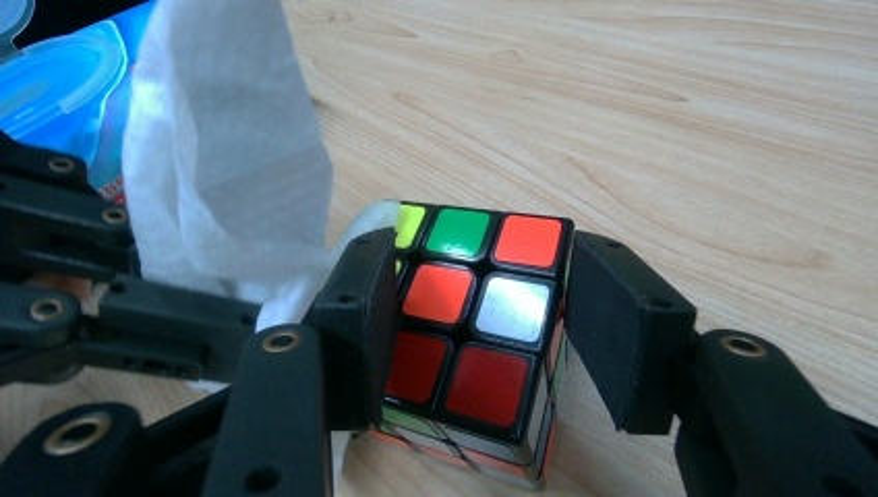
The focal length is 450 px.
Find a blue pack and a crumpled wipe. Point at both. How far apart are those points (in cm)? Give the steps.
Blue pack: pixel (71, 79), depth ≈ 21.3 cm
Crumpled wipe: pixel (222, 164), depth ≈ 8.2 cm
Difference across the image ≈ 15.1 cm
Depth difference = 21.3 - 8.2 = 13.1 cm
Straight-line distance = √(difference across the image² + depth difference²) = √(15.1² + 13.1²) = 20.0 cm
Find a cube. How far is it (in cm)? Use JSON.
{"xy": [471, 319], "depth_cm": 9.4}
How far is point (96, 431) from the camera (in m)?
0.052
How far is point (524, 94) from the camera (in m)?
0.236
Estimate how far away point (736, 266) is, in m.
0.152
